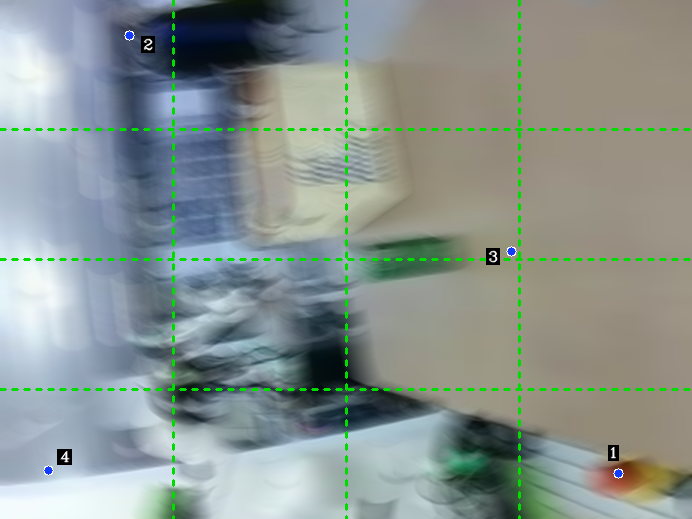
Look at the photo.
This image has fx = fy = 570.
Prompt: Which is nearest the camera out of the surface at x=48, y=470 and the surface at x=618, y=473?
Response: the surface at x=618, y=473

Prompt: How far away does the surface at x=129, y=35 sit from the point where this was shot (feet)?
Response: 20.4 feet

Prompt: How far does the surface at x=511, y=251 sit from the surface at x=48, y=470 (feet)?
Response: 13.2 feet

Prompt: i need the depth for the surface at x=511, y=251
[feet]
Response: 2.1 feet

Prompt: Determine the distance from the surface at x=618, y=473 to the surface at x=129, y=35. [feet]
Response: 23.0 feet

